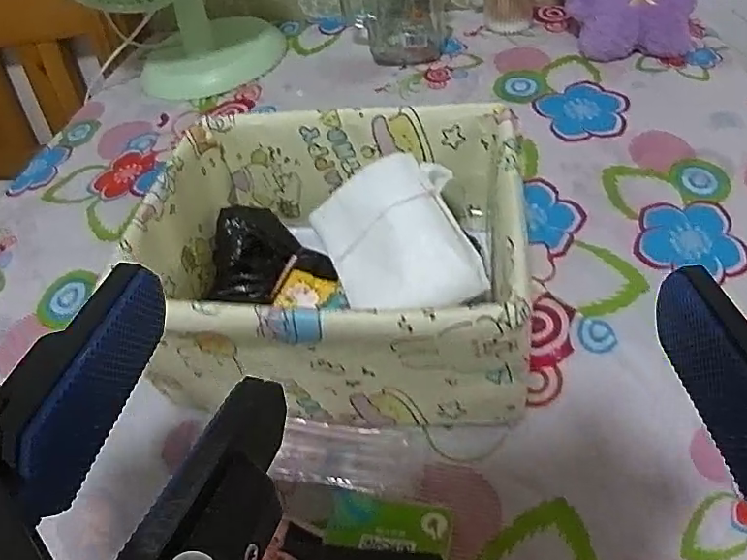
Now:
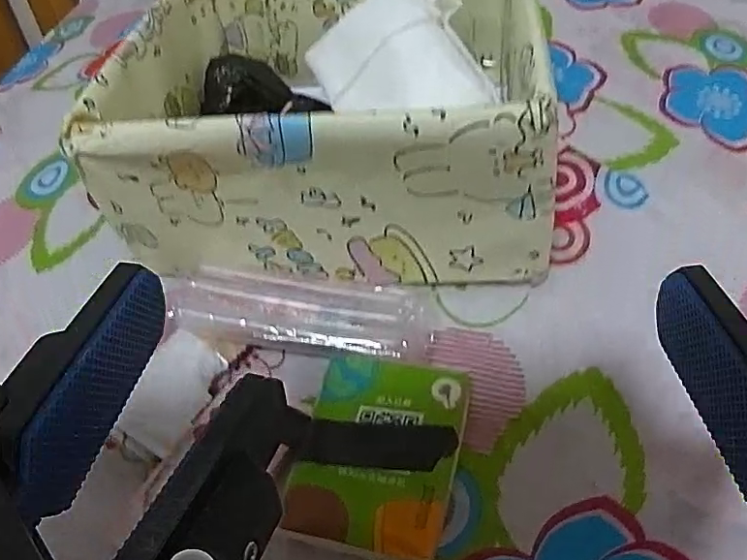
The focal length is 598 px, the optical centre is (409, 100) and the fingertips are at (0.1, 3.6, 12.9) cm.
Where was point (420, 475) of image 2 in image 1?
out of view
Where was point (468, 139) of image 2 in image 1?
[454, 333]
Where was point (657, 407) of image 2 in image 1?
[613, 527]
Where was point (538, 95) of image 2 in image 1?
[513, 298]
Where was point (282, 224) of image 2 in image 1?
[293, 382]
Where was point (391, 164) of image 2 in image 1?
[389, 347]
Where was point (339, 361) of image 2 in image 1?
[344, 498]
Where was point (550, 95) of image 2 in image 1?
[524, 292]
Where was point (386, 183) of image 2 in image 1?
[383, 358]
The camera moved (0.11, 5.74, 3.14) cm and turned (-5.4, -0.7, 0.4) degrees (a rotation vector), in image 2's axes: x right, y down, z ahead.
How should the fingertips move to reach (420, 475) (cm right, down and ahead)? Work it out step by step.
Match in image 1: out of view, so can't triangulate
Estimated depth ≈ 16.7 cm
Right of the camera ≈ 0.4 cm
Down from the camera ≈ 12.2 cm
Offset = (right, down, depth) − fingertips = (0.4, 12.2, 16.7) − (0.1, 3.6, 12.9) = (0.3, 8.6, 3.8) cm
Between the fingers? no
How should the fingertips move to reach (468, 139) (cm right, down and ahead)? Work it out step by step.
Match in image 1: (454, 333)
Lens distortion: too large to triangulate
Estimated depth ≈ 19.8 cm
Right of the camera = (x − centre x) × depth ÷ focal length = (468 − 409) × 19.8 ÷ 598 = 2.0 cm
Down from the camera = (y − centre y) × depth ÷ focal length = (139 − 100) × 19.8 ÷ 598 = 1.3 cm
Offset = (right, down, depth) − fingertips = (2.0, 1.3, 19.8) − (0.1, 3.6, 12.9) = (1.9, -2.3, 6.9) cm
Between the fingers? no
